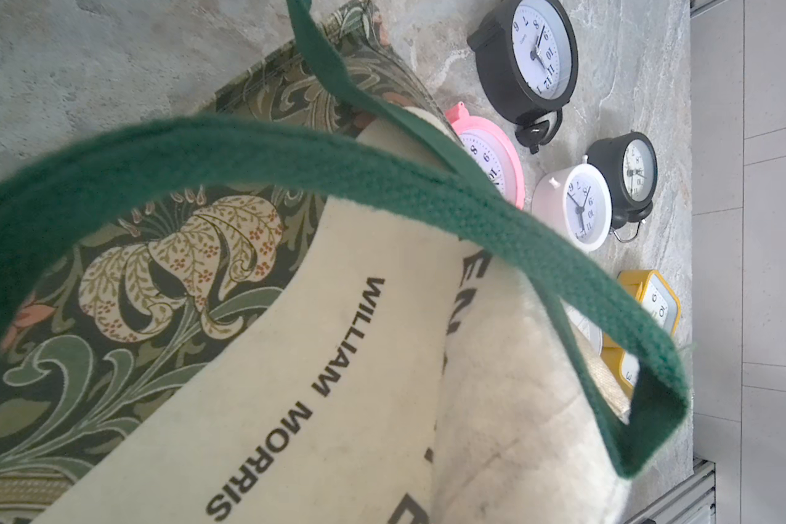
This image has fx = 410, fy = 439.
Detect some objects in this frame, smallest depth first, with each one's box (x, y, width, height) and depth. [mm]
white alarm clock: [531, 162, 81, 90], 458 mm
black alarm clock: [587, 131, 71, 99], 478 mm

